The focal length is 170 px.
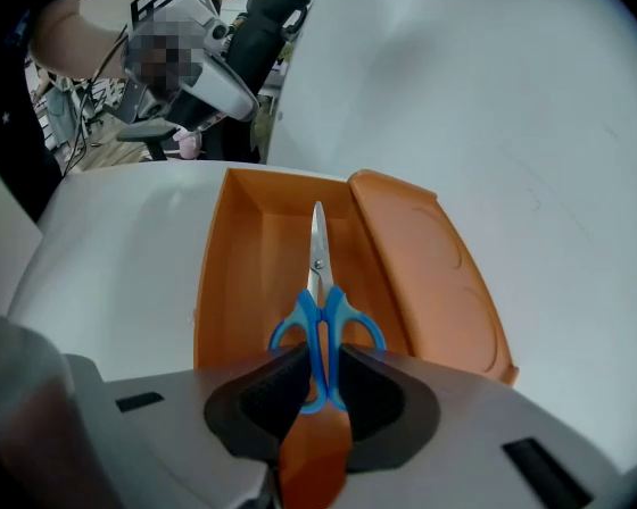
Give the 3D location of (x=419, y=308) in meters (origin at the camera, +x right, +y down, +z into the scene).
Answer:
(0.090, 0.048, 0.136)

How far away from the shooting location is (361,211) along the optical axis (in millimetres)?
180

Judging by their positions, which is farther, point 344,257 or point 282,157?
point 282,157

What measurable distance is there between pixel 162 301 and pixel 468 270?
0.357m

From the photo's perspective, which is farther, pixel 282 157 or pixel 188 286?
pixel 282 157

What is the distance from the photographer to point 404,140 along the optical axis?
29.4 cm

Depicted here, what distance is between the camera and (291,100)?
408mm

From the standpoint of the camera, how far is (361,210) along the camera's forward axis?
0.588ft

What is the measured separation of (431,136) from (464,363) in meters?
0.342

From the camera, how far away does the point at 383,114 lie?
33.6 centimetres

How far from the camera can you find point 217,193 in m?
0.215

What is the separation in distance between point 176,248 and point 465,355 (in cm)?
32.2

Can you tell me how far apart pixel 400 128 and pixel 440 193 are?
7.08 inches

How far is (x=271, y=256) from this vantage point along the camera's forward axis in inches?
6.84

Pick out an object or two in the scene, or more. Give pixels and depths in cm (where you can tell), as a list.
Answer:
- scissors (319, 299)
- open orange container (243, 272): 15.8 cm

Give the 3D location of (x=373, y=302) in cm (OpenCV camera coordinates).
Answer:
(6.1, 5.3, 18.0)

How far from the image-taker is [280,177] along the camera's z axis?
16.5 cm
